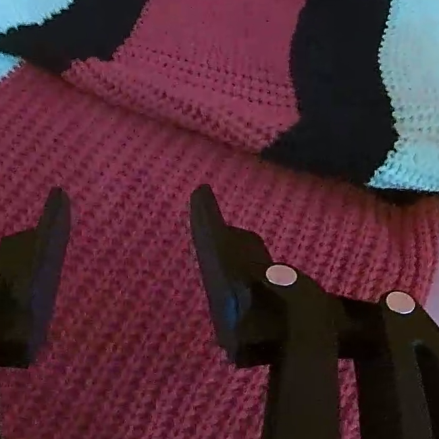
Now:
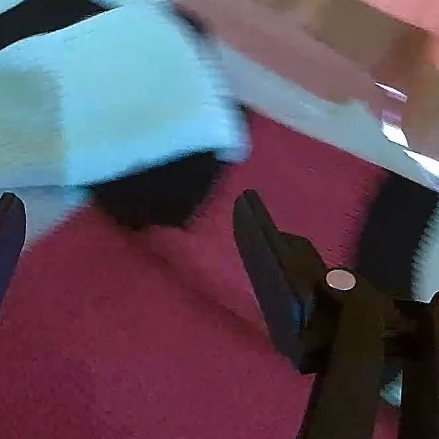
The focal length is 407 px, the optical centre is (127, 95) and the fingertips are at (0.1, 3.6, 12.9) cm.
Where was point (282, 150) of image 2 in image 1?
out of view
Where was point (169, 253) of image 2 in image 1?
[97, 82]
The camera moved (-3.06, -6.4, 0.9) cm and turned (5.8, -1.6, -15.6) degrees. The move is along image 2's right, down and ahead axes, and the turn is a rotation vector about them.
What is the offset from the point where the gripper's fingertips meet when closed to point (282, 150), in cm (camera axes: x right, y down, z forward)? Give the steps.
In image 1: out of view, so can't triangulate
Depth by eye ≈ 24.1 cm
Right of the camera ≈ 9.7 cm
Down from the camera ≈ 3.5 cm
Offset = (right, down, depth) - fingertips = (9.7, 3.5, 24.1) - (0.1, 3.6, 12.9) = (9.6, -0.1, 11.2) cm
Between the fingers? no
